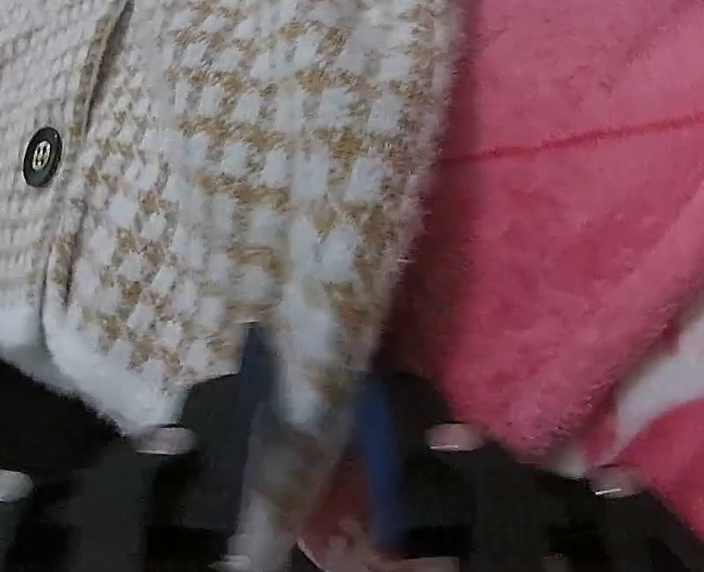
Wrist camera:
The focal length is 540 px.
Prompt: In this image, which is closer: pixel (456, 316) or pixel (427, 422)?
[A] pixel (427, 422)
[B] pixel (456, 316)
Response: A

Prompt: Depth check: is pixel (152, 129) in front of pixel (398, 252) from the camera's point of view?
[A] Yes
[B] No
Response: B

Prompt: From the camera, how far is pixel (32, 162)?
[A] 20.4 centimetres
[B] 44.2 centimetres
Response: A

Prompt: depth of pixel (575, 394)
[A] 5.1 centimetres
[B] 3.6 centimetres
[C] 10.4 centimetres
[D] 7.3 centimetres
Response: C

